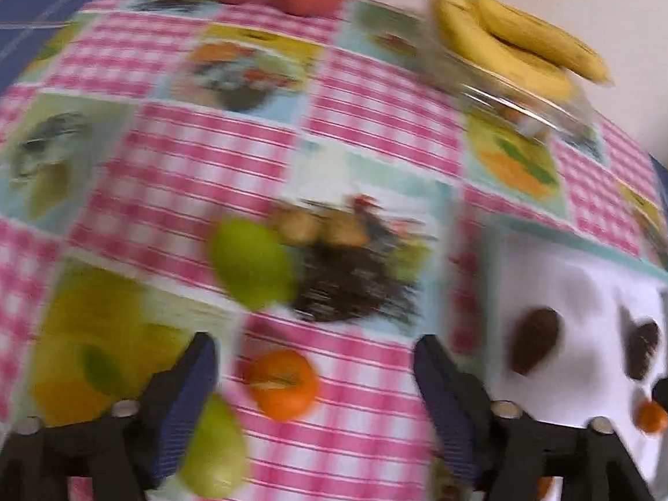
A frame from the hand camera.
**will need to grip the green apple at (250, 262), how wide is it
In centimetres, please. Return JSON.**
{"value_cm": 5.4}

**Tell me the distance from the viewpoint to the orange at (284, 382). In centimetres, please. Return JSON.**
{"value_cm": 15.3}

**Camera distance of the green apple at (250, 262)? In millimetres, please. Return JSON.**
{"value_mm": 170}

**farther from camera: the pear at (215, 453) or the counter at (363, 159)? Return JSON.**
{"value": "counter"}

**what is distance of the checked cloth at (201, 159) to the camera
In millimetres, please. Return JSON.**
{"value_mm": 227}

